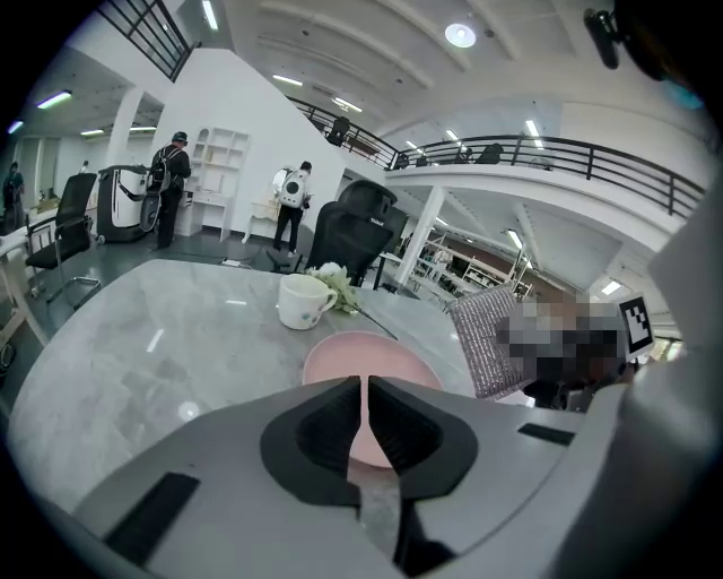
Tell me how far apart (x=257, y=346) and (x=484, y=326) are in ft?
1.11

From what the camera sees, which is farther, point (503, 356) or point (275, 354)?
point (275, 354)

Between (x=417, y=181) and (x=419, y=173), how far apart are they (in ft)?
0.63

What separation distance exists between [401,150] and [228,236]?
5.20 metres

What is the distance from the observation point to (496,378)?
0.14m

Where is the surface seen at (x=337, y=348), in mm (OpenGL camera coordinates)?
(-51, -106, -309)

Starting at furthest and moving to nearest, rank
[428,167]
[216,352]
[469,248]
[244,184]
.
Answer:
[469,248] → [428,167] → [244,184] → [216,352]

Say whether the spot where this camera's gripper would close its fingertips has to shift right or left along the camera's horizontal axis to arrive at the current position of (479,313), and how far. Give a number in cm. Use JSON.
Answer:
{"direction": "right", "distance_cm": 12.4}

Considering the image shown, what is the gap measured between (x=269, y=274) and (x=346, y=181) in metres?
4.95

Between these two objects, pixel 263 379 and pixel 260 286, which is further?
pixel 260 286

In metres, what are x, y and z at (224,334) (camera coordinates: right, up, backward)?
(-0.250, -0.074, -0.249)

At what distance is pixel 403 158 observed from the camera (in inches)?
166.32

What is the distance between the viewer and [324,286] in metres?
0.37

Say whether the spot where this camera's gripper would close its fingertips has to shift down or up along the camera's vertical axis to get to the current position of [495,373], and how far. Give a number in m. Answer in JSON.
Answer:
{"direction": "down", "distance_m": 0.034}

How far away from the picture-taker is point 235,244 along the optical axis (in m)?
2.44

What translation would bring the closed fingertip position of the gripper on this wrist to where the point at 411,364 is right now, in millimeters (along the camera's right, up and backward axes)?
(92, -99, -228)

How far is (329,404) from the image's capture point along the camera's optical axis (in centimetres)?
6.8

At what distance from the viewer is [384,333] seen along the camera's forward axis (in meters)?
0.45

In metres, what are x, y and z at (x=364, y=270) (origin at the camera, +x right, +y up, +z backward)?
(-0.001, 0.144, -1.119)

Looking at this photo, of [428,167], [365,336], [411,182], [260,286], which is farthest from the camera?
[411,182]

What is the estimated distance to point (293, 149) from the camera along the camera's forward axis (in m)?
2.49

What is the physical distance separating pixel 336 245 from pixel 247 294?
0.52 meters

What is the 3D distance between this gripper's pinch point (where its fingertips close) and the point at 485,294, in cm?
16.1

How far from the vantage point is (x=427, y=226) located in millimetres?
3269

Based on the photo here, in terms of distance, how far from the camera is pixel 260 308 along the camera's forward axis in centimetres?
35.2

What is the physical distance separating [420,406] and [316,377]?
0.707 ft

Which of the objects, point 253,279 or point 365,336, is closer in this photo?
point 365,336
